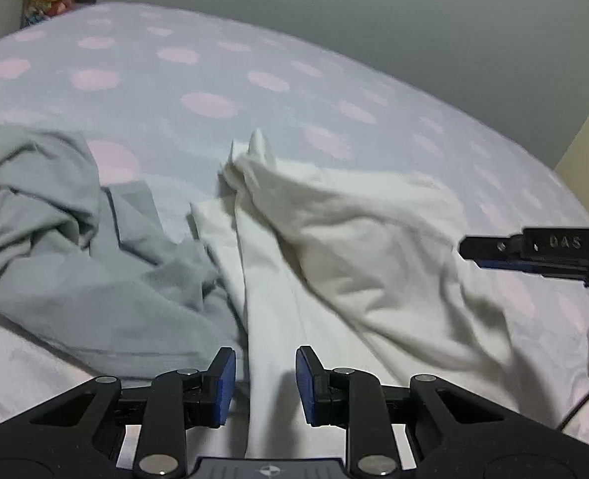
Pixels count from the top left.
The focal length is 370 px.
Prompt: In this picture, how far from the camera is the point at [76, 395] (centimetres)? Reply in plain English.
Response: The camera sees the point at [76, 395] at a depth of 7.5 centimetres.

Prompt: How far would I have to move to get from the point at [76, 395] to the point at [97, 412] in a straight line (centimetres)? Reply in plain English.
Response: The segment joining the point at [76, 395] and the point at [97, 412] has a length of 1.2 centimetres.

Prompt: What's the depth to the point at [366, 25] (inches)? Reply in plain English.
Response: Looking through the camera, the point at [366, 25] is about 60.8 inches away.

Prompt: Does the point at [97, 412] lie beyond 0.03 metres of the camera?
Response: yes

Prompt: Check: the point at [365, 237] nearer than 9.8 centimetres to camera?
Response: no

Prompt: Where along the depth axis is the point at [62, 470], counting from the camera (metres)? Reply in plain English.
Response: The range from the camera to the point at [62, 470] is 0.046 metres.

